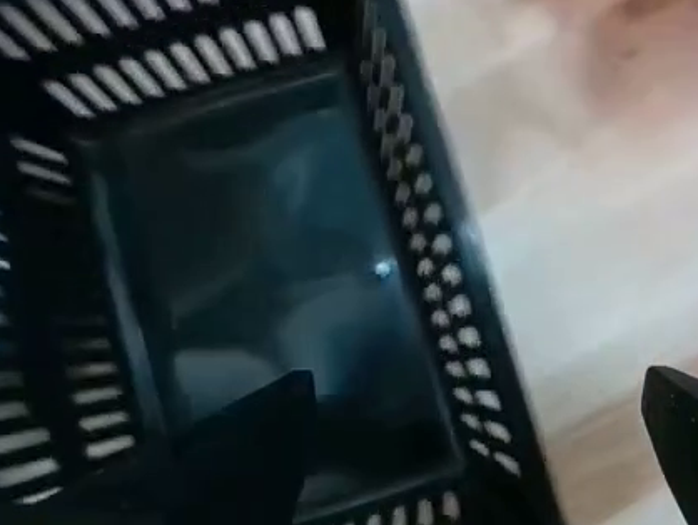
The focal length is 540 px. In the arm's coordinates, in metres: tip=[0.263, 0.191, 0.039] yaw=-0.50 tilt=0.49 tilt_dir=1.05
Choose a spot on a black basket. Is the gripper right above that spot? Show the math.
Black basket: at (184, 233)
Where the gripper would land: (477, 394)
Error right in the picture ≈ -0.082 m
Error up in the picture ≈ 0.045 m
Picture right, in the arm's axes = (cos(yaw), sin(yaw)) = (cos(-0.50), sin(-0.50)) = (0.878, -0.479)
Picture up, in the arm's axes = (-sin(yaw), cos(yaw)) = (0.479, 0.878)
Move = error right * picture right + error up * picture up = -0.082 * (0.878, -0.479) + 0.045 * (0.479, 0.878) = (-0.050, 0.079) m
Target = tip + move = (0.263, 0.191) + (-0.050, 0.079) = (0.213, 0.270) m
Distance to move = sqrt((-0.050)^2 + 0.079^2) = 0.093 m
Lined up (within 0.02 m)? 0.093 >= 0.02, so no
